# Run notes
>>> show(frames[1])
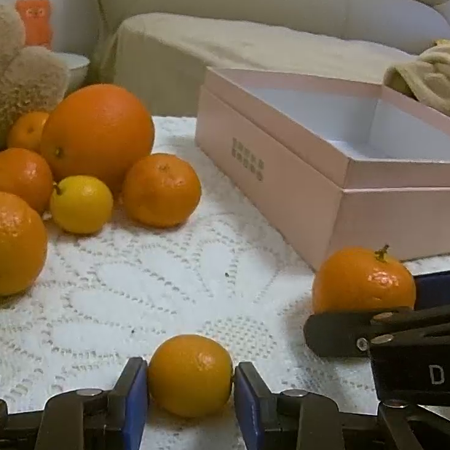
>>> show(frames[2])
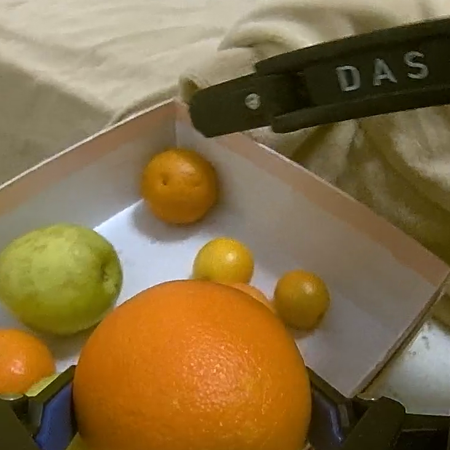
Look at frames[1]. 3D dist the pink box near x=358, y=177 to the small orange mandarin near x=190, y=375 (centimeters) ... 13.9
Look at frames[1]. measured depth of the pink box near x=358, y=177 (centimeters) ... 21.7
